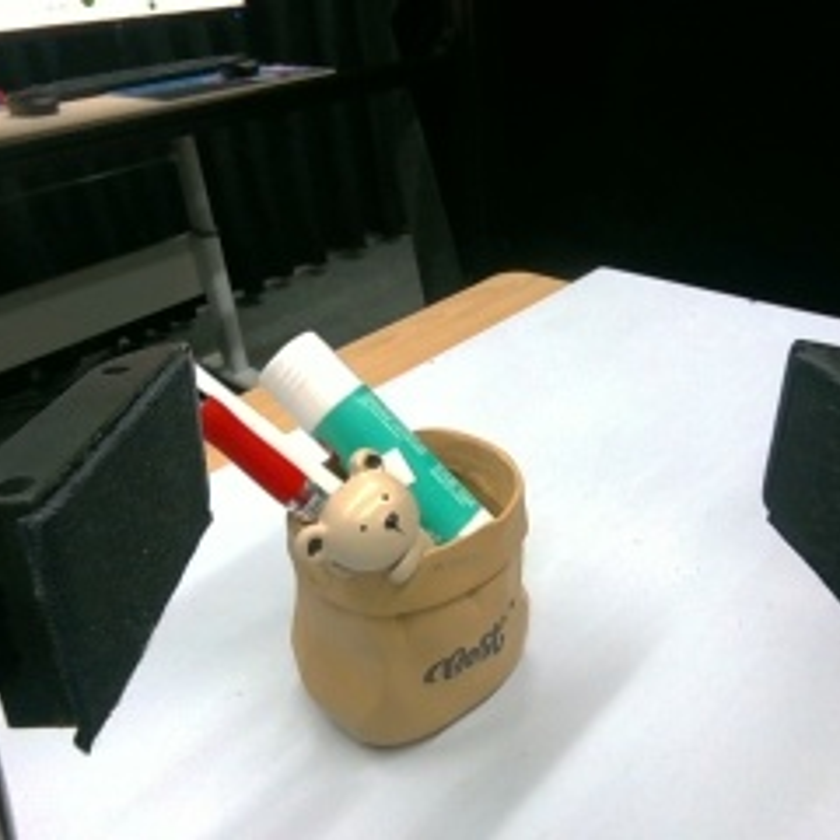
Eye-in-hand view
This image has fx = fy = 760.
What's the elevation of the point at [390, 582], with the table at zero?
74 mm

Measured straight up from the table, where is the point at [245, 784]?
0 mm

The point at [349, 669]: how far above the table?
37 mm

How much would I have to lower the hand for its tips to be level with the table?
171 mm

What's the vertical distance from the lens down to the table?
223 mm

